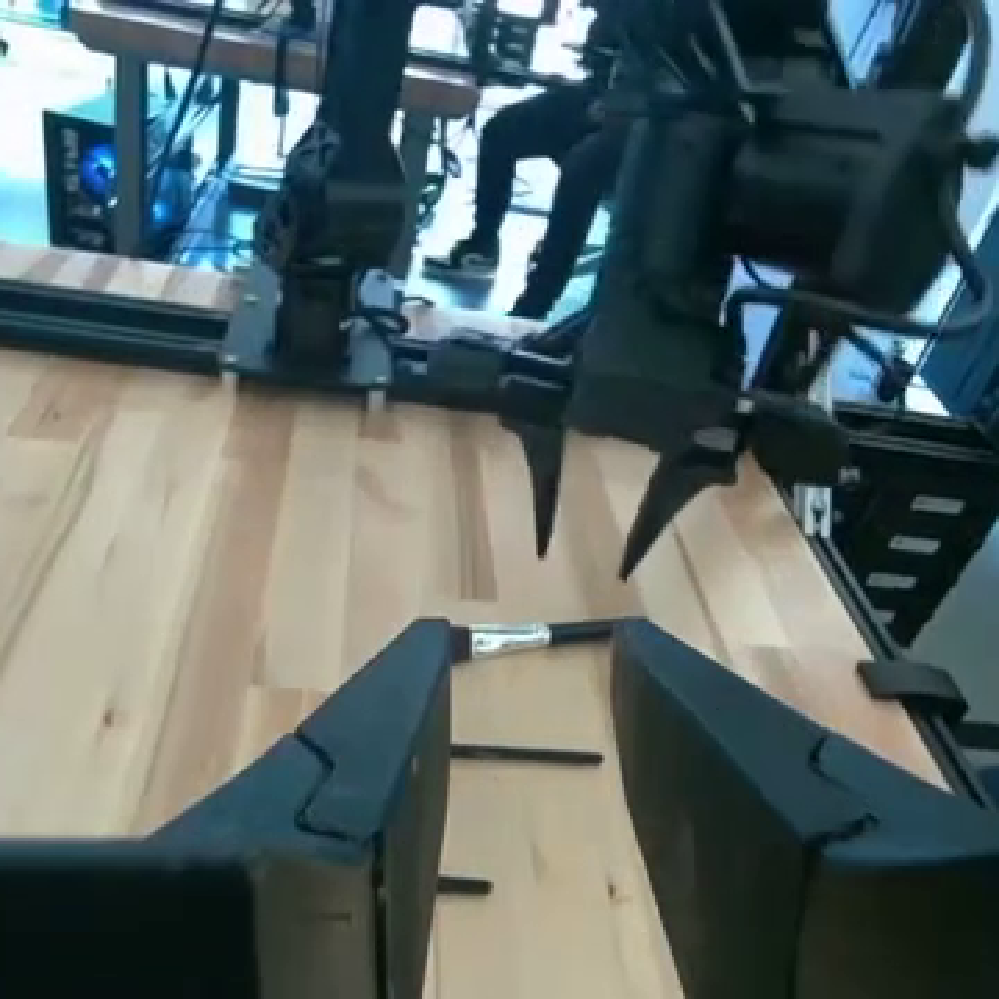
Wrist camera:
Q1. Report the depth value at the brush seen at <520, 639>.
[A] 10.4 inches [B] 19.5 inches
A1. B

